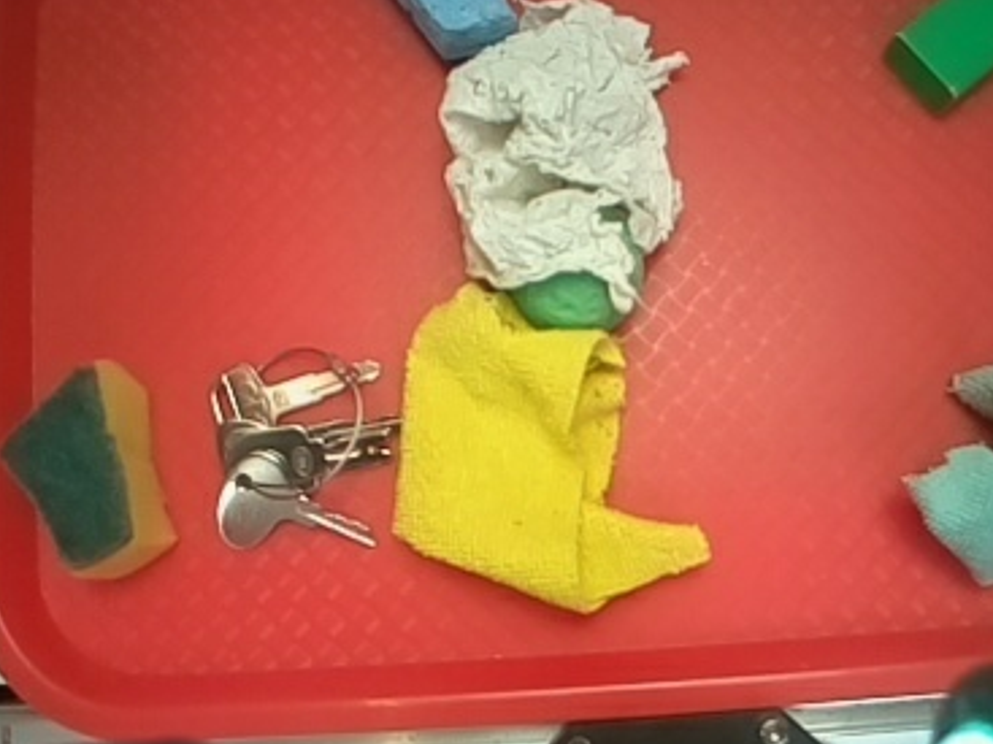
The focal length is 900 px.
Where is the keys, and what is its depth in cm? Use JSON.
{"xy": [288, 450], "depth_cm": 28.3}
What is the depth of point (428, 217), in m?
0.29
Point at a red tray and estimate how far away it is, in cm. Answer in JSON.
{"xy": [9, 607], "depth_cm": 26.9}
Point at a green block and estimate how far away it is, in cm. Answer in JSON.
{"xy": [980, 20], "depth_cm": 29.2}
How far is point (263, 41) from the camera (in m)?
0.29
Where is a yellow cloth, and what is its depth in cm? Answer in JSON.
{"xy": [523, 455], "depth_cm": 27.5}
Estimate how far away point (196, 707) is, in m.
0.27
